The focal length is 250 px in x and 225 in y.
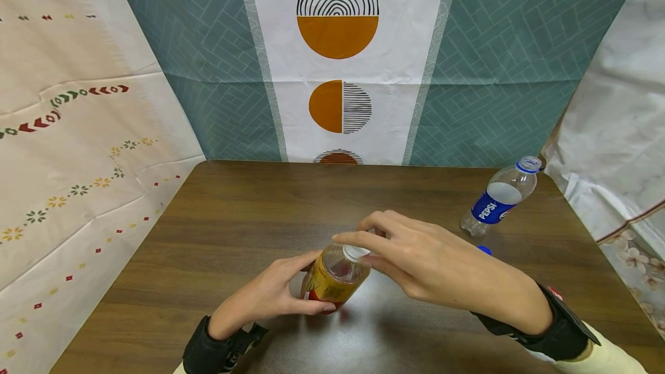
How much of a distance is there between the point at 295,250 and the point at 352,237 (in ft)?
1.087

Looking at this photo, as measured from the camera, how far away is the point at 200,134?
0.725 metres

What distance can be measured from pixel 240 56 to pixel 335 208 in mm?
425

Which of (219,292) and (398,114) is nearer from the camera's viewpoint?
(219,292)

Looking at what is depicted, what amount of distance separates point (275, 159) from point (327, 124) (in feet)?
0.678

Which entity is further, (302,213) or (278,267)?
(302,213)

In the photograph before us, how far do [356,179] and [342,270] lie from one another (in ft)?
1.374

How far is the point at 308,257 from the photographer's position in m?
0.341

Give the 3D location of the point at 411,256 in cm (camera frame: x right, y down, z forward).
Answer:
(6.8, 6.8, 21.8)

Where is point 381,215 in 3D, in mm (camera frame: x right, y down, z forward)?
(48, 33, 260)

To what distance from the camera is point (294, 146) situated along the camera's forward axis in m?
0.692

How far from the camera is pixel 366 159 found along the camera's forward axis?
0.706 m

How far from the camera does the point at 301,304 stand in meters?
0.320

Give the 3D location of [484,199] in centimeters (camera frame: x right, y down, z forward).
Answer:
(28.0, 2.5, 46.2)

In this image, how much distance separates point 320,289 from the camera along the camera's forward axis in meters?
0.317

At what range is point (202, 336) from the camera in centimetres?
30.4

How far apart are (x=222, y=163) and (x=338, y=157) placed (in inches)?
13.73

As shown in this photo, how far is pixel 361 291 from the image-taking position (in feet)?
1.573

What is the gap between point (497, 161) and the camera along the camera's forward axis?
660 millimetres

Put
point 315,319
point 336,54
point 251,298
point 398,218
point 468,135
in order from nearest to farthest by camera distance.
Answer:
point 398,218
point 251,298
point 315,319
point 336,54
point 468,135

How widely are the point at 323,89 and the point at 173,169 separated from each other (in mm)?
543

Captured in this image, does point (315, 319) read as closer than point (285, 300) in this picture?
No

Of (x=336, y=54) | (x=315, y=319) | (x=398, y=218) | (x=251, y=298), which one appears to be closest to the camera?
(x=398, y=218)
